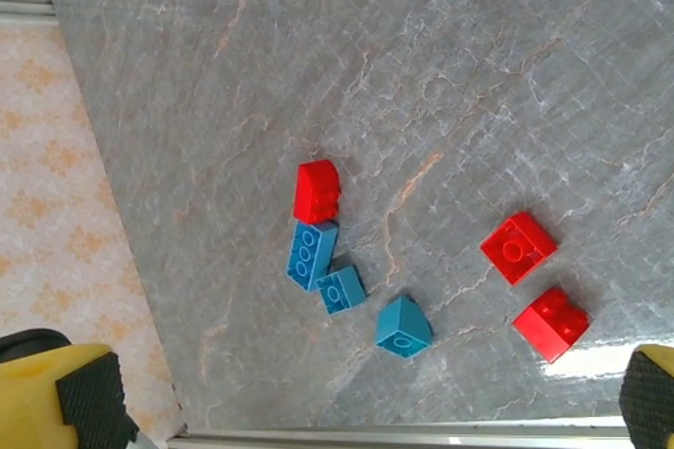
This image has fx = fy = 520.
Operator: if the hand moves 12 centimeters straight ahead, does it still fall short of the red lego at pixel (518, 245)
Return a boolean.
Robot: True
Operator: can u tell if the red lego at pixel (518, 245) is left or right of gripper
Robot: Right.
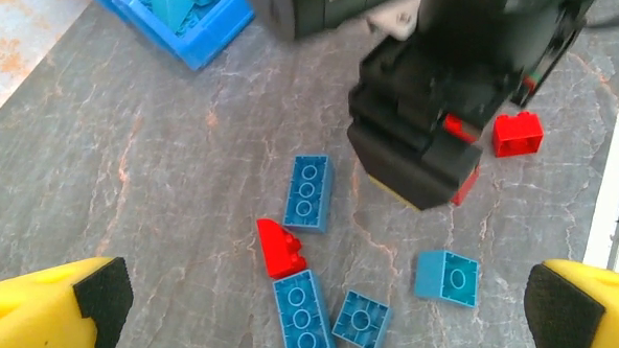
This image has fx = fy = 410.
Operator: if the hand moves 40 centimeters straight ahead, does it still fall short of the long red lego at pixel (280, 247)
Return a boolean.
Robot: False
Operator: can u tell if the small square teal brick at pixel (448, 276) is left or right of gripper
Robot: Right.
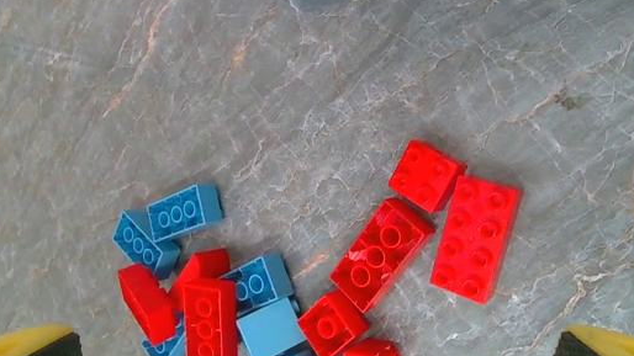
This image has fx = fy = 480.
Operator: if the hand moves 20 centimeters straight ahead, does it still fall short of the blue brick at pixel (190, 210)
Return a boolean.
Robot: True
Operator: can u tell if the red lego at pixel (396, 234) is left or right of gripper
Robot: Right.
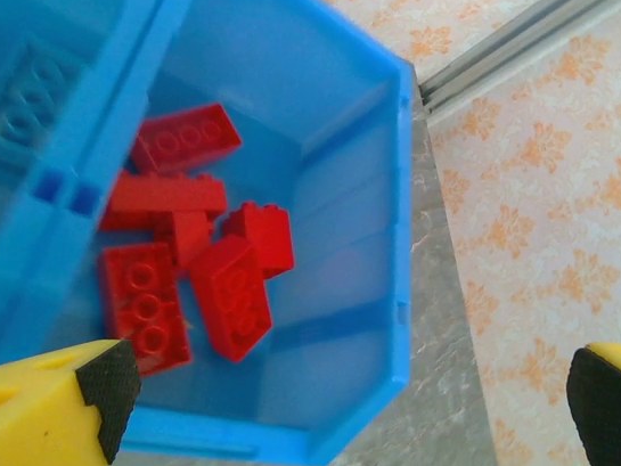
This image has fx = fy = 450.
Operator: if the hand moves 10 centimeters straight ahead, does it still fall short of the blue bin at pixel (315, 95)
Return a boolean.
Robot: True
Operator: can u tell if the blue bin at pixel (315, 95) is left or right of gripper
Robot: Left.
